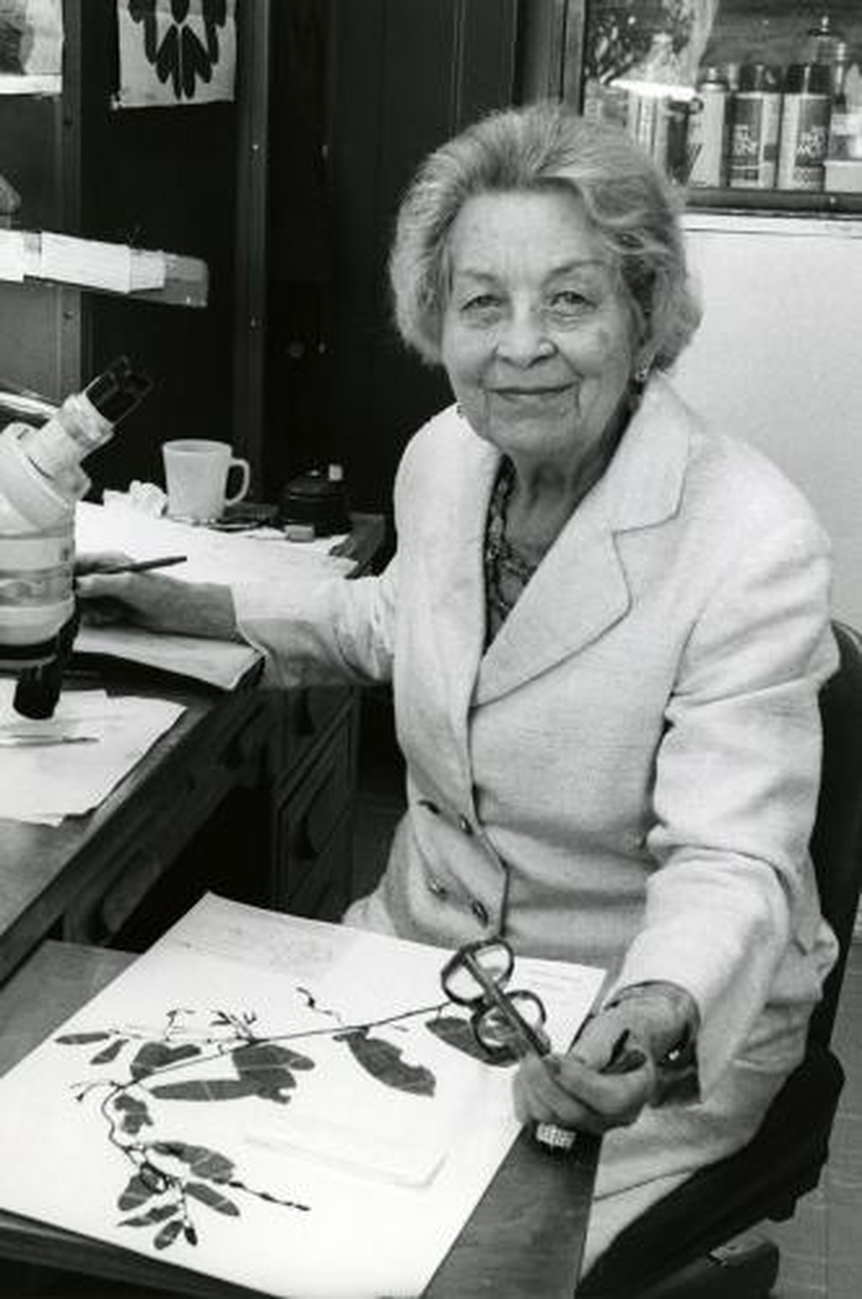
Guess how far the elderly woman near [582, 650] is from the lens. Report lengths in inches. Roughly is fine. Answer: 82 inches
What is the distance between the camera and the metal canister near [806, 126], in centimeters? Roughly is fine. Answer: 346 centimeters
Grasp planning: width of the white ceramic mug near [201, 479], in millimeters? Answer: 90 millimeters
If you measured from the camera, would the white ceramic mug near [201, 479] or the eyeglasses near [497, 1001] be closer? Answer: the eyeglasses
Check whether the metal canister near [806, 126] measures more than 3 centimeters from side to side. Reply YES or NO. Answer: YES
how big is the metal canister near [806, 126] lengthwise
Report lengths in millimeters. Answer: 167 millimeters
